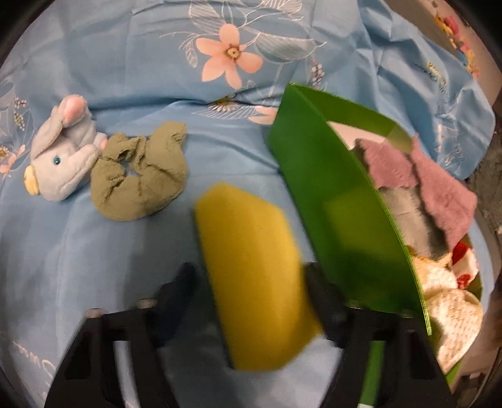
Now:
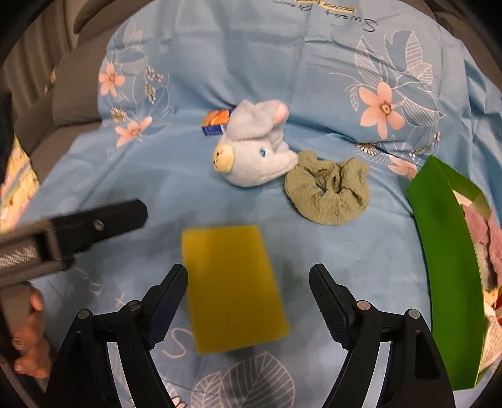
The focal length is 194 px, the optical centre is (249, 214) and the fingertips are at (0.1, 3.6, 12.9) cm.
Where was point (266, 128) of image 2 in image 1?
[52, 133]
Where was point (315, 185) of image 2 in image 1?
[118, 174]
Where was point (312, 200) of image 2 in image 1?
[103, 196]
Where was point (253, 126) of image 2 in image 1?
[44, 137]
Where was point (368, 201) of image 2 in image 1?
[185, 171]
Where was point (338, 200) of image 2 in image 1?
[136, 185]
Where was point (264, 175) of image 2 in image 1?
[63, 184]
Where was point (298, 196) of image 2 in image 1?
[96, 195]
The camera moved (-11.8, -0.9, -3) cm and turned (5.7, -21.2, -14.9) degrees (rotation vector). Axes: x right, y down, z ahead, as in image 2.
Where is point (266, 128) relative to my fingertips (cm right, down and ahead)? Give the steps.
Same point in image 1: (52, 133)
Lens distortion: too large to triangulate
Depth by eye ≈ 17.4 cm
Right of the camera ≈ 1.7 cm
Down from the camera ≈ -8.4 cm
From the fingertips = (right, down, depth) - fingertips = (1.7, -8.4, 17.4) - (0.1, 3.6, 12.9) = (1.6, -12.0, 4.5) cm
Between the fingers? no
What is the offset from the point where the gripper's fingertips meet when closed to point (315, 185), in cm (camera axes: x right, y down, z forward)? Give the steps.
Same point in image 1: (118, 174)
Lens distortion: too large to triangulate
Depth by eye ≈ 20.6 cm
Right of the camera ≈ 7.3 cm
Down from the camera ≈ -3.3 cm
From the fingertips = (right, down, depth) - fingertips = (7.3, -3.3, 20.6) - (0.1, 3.6, 12.9) = (7.2, -6.9, 7.7) cm
Between the fingers? no
